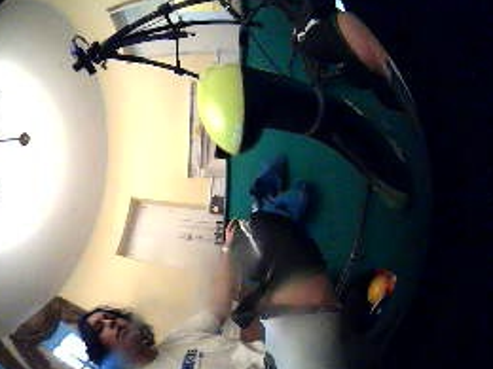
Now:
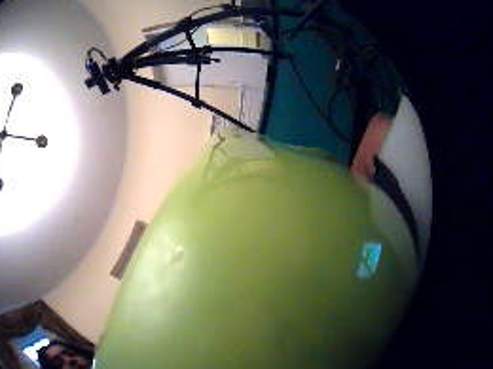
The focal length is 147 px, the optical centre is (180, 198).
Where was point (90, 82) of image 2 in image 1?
[77, 66]
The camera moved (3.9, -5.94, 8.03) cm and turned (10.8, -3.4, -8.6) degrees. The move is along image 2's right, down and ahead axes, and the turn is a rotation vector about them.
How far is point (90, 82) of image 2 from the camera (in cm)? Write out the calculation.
Same point in image 1: (77, 66)
Lens distortion: too large to triangulate
Depth by eye ≈ 38.2 cm
